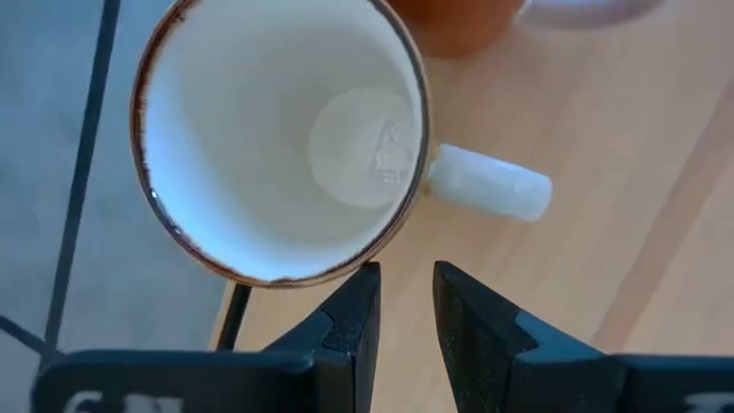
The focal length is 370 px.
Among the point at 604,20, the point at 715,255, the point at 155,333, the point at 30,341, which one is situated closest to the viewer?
the point at 604,20

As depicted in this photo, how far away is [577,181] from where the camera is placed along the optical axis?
7.47 inches

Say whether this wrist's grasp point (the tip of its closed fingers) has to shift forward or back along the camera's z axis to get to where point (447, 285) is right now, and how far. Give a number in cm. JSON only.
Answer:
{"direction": "back", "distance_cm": 2.2}

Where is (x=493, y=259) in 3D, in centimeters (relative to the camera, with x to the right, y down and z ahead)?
(6.8, 2.7, 20.4)

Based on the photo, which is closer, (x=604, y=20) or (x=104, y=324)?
(x=604, y=20)

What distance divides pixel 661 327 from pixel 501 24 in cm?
20.3

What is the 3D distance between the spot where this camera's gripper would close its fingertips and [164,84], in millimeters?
93

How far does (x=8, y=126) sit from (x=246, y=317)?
5.766 feet

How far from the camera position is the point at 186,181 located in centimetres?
12.0

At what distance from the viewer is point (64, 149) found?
1.330 metres

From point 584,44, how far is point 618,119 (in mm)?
41

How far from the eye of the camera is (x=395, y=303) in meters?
0.221

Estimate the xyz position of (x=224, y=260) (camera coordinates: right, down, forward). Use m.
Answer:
(-0.043, 0.015, 0.110)

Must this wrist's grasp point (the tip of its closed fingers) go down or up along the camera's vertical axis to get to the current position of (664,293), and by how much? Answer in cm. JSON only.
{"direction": "down", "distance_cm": 3.1}

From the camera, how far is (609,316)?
0.194 metres

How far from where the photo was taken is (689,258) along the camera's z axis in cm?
21.7

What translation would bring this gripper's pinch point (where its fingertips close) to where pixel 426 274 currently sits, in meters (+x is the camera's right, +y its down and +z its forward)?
(0.022, 0.018, 0.104)

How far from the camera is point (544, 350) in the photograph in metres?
0.058

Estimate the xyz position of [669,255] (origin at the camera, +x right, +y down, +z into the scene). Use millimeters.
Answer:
(178, 27, 219)

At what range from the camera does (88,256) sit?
1355 mm

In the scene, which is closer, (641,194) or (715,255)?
(641,194)

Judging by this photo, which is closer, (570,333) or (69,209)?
(570,333)

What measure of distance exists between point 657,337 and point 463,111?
0.184 metres

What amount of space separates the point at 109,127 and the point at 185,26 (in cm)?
145.7

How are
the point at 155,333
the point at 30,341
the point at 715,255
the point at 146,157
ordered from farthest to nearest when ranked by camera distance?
the point at 30,341 → the point at 155,333 → the point at 715,255 → the point at 146,157

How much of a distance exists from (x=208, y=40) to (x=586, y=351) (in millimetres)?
126

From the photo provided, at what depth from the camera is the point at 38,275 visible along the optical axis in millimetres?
1429
